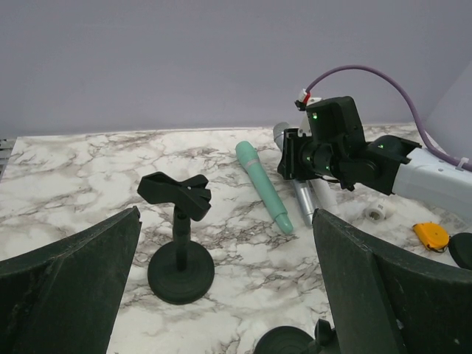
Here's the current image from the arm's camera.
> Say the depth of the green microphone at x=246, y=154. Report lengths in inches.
25.4 inches.
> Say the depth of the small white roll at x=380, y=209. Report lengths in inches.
23.5 inches.
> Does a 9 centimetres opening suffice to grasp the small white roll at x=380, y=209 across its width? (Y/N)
Y.
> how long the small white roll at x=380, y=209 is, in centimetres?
6.3 centimetres.
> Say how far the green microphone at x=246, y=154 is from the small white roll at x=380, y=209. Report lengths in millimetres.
305 millimetres.
